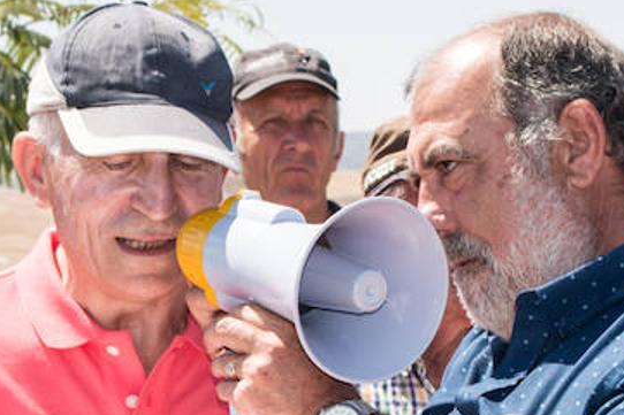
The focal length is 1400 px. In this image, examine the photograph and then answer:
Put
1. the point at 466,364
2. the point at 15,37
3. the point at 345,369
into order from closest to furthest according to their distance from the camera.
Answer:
the point at 345,369
the point at 466,364
the point at 15,37

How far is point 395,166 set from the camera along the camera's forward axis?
484 cm

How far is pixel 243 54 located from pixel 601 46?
3665 mm

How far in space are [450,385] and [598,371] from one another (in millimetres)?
604

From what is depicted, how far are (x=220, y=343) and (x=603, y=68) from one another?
0.91 metres

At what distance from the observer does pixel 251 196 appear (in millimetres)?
2644

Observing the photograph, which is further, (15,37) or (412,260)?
(15,37)

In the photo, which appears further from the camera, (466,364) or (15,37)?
(15,37)

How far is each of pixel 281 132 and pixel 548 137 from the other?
11.1ft

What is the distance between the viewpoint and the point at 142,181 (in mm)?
2733

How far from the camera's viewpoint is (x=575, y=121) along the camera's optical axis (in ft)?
8.82

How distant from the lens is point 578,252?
2.70 meters

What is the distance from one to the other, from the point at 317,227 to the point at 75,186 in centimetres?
58

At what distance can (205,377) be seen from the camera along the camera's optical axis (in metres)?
2.89

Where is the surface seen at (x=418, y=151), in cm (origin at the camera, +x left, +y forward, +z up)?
(-21, 280, 11)

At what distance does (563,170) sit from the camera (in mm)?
2691

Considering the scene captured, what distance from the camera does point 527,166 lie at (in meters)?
2.70

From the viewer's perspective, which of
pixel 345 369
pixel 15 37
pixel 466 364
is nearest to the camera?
pixel 345 369

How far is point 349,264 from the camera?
257cm

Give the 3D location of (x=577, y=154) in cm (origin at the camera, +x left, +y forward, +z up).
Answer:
(-51, 269, 10)

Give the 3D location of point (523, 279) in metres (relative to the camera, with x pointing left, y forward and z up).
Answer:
(-0.41, 2.73, -0.14)

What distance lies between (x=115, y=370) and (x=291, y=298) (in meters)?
0.55
